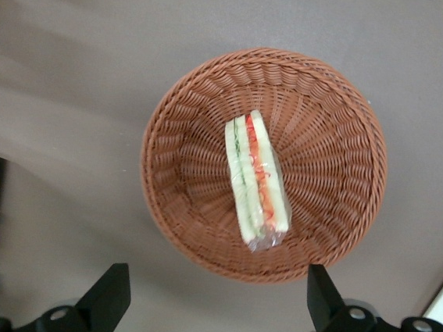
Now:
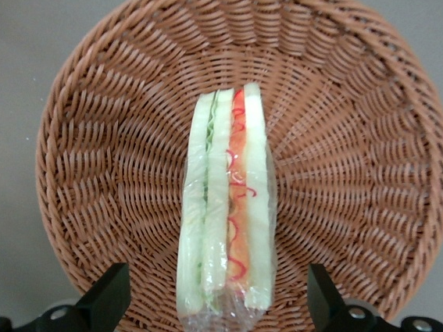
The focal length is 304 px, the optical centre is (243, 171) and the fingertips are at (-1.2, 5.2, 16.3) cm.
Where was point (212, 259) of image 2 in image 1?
[255, 212]
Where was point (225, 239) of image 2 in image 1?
[259, 201]
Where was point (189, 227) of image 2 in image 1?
[240, 199]
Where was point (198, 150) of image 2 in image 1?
[234, 157]
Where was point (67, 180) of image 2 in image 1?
[158, 171]
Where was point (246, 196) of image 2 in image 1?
[265, 177]
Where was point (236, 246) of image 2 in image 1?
[265, 203]
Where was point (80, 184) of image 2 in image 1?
[165, 172]
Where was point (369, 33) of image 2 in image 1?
[332, 83]
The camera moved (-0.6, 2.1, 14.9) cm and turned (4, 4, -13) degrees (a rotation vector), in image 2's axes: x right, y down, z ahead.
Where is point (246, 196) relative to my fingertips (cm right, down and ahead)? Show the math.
Same point in image 1: (265, 177)
Lens distortion: small
Corrected for the turn = (265, 177) rotated by (-4, -4, 13) degrees = (240, 200)
Shift in x = 240 - 246 = -6 px, too small to triangulate
Depth by eye ≈ 16.9 cm
Right of the camera = (x - centre x) × depth / focal length = (246 - 243) × 16.9 / 304 = 0.2 cm
Down from the camera = (y - centre y) × depth / focal length = (196 - 171) × 16.9 / 304 = 1.4 cm
From the fingertips = (right, down, depth) - fingertips = (0.2, 1.4, 16.9) - (-1.2, 5.2, 16.3) = (1.4, -3.8, 0.6) cm
If I closed now, would that point be between the fingertips? no
